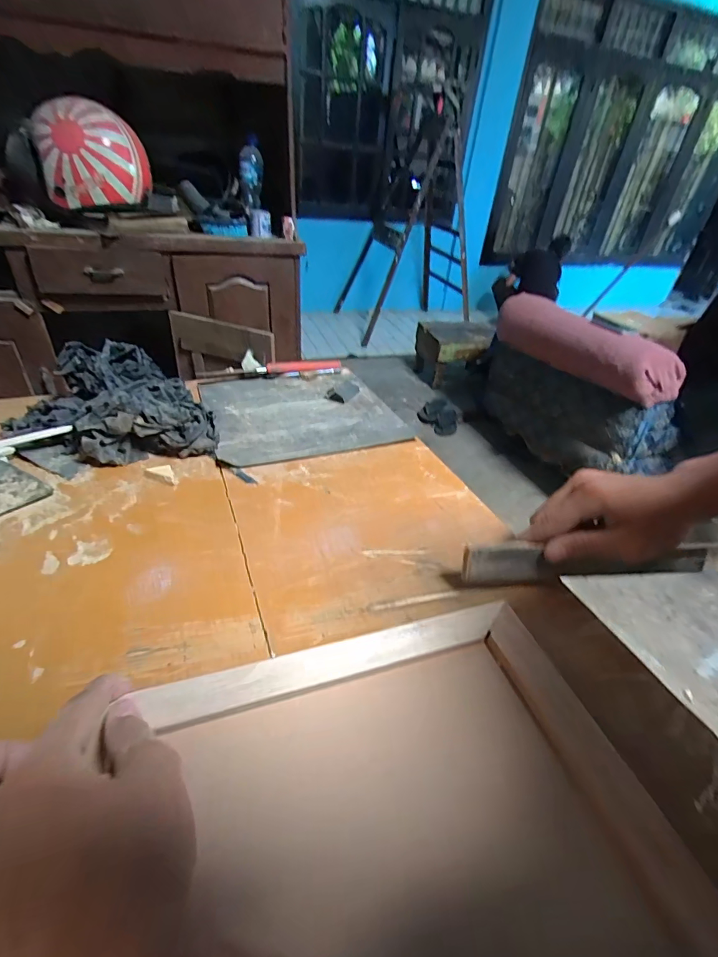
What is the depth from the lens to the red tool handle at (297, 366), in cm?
67.4
